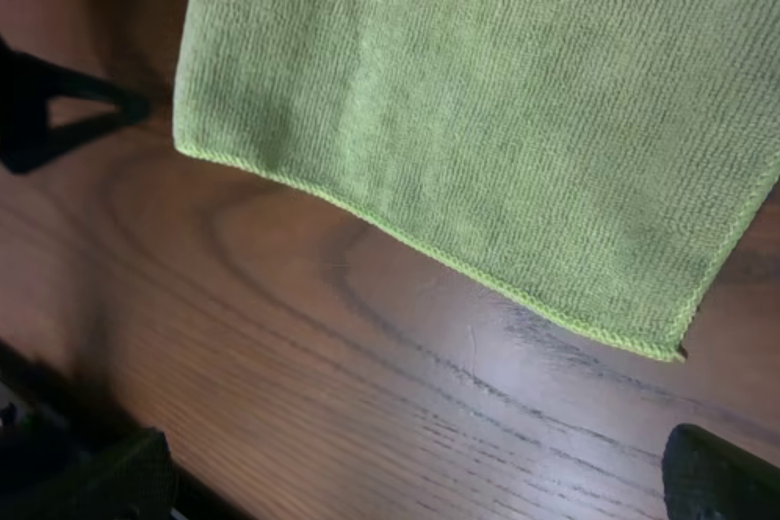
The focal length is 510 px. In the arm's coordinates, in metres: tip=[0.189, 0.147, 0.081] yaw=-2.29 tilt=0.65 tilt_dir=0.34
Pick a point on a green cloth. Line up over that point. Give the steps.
Green cloth: pixel (559, 138)
Spot straight below the gripper: (566, 353)
Offset right in the picture ≈ -0.004 m
Offset up in the picture ≈ 0.071 m
Picture right, in the arm's axes = (cos(yaw), sin(yaw)) = (cos(-2.29), sin(-2.29)) = (-0.659, -0.752)
Picture up, in the arm's axes = (-sin(yaw), cos(yaw)) = (0.752, -0.659)
Move = offset right * picture right + offset up * picture up = -0.004 * (-0.659, -0.752) + 0.071 * (0.752, -0.659) = (0.056, -0.044) m
New position = tip + move = (0.189, 0.147) + (0.056, -0.044) = (0.245, 0.103) m
Length of the move = sqrt(0.056^2 + (-0.044)^2) = 0.071 m
Lined up before moving (within 0.02 m)? 0.071 >= 0.02, so no
